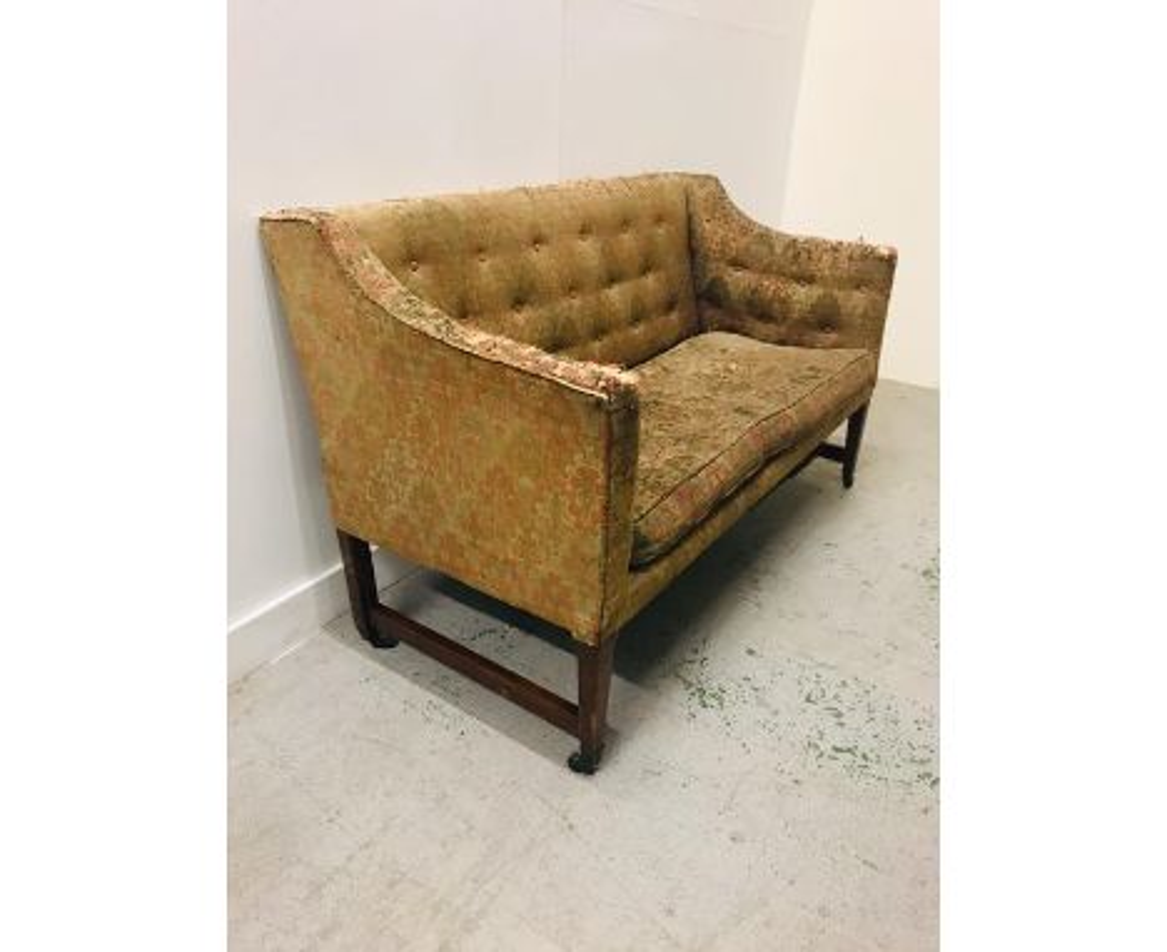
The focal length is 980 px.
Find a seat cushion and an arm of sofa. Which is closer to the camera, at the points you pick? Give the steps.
Seat cushion: at (729, 422), depth ≈ 236.7 cm
Arm of sofa: at (457, 432), depth ≈ 189.8 cm
Depths: 189.8 < 236.7
Closer to the camera: arm of sofa
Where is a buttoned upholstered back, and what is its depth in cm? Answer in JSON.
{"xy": [549, 262], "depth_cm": 244.9}
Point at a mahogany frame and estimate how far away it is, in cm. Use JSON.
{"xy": [502, 679], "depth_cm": 213.3}
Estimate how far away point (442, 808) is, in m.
1.953
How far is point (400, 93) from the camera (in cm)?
220.8
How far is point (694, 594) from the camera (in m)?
2.619
